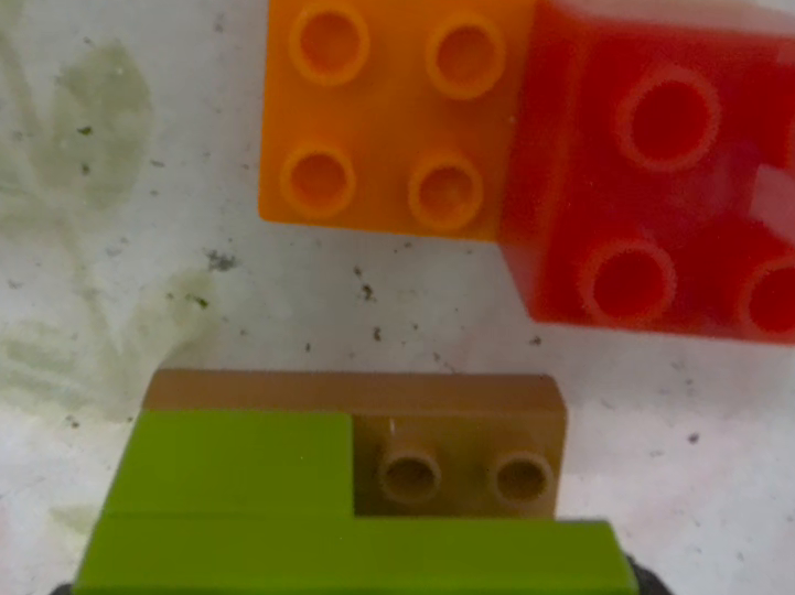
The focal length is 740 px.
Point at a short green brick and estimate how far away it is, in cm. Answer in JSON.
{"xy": [239, 464], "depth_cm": 10.0}
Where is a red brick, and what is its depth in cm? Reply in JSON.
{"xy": [704, 169], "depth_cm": 7.4}
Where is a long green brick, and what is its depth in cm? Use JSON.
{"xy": [353, 569], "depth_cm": 8.4}
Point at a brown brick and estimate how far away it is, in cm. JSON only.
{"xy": [457, 452], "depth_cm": 11.0}
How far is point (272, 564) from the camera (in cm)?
8.5
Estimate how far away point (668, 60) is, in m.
0.070
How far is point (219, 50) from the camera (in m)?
0.101
